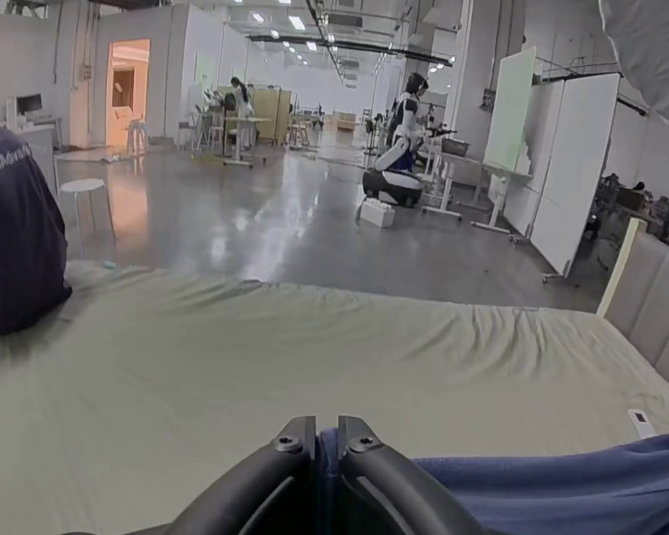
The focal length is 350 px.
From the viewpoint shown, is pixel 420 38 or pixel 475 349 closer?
pixel 475 349

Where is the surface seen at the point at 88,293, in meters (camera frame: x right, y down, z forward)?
(-0.699, 0.073, 0.834)

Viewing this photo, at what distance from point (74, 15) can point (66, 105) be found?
6.190 ft

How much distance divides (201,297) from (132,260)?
1585 millimetres

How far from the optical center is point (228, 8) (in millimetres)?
6039

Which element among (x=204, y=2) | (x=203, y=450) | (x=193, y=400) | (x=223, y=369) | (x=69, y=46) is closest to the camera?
(x=203, y=450)

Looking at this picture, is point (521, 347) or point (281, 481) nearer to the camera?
point (281, 481)

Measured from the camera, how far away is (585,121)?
7.630 feet

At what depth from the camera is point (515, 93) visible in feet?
11.30

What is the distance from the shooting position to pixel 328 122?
654.0cm

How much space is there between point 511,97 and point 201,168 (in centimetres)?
432.4

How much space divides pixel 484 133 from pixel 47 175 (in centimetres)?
585.0

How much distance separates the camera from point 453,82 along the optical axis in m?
5.32

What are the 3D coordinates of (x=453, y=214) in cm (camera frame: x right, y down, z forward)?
(137.9, -62.1, 389.6)

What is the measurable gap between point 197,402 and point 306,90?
23.279 feet

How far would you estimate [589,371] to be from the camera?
2.543 ft

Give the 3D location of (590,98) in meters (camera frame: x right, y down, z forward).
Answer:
(2.166, -1.421, 2.213)

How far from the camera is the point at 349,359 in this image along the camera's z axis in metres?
0.76

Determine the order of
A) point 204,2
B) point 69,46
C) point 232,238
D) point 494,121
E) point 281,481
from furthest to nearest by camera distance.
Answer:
point 204,2, point 69,46, point 494,121, point 232,238, point 281,481

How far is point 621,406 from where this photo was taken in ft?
2.13

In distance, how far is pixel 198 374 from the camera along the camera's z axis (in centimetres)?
65.1

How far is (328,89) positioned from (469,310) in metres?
6.65

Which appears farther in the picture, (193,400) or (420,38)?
(420,38)
